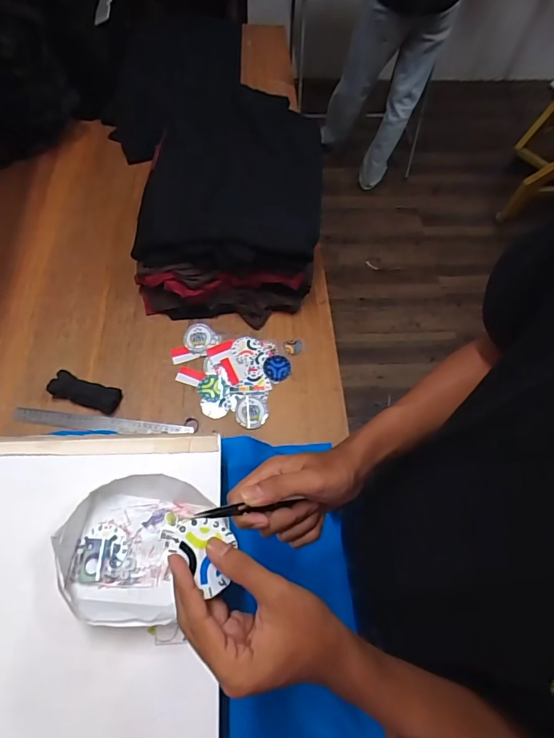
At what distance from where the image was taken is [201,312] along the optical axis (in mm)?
879

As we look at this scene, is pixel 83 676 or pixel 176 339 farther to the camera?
pixel 176 339

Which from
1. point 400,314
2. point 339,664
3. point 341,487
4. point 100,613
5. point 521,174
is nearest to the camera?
point 339,664

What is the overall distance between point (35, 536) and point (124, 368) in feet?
1.179

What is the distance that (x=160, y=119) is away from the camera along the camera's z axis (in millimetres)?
1074

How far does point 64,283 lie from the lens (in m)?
0.916

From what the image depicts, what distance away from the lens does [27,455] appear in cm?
57.3

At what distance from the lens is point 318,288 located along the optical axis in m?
0.947

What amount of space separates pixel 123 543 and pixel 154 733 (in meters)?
0.198

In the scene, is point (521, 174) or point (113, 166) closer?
point (113, 166)

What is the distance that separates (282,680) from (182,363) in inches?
24.38

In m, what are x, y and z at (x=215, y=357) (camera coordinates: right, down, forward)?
(-0.122, -0.022, 0.841)

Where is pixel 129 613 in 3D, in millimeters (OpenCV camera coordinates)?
(-159, 265, 460)

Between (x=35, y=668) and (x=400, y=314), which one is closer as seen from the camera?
(x=35, y=668)

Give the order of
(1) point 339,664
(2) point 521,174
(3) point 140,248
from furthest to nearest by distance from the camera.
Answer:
(2) point 521,174 → (3) point 140,248 → (1) point 339,664

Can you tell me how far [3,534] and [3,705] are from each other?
7.03 inches

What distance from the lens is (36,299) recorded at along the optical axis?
2.927 feet

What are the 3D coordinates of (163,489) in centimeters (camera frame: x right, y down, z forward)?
(-14.8, 15.8, 55.7)

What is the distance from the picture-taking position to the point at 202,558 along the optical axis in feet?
1.080

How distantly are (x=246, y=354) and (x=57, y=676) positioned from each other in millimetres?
561

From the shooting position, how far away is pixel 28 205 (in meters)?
1.020

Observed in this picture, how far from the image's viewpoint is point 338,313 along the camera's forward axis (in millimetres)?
1853

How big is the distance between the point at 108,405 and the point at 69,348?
155 millimetres
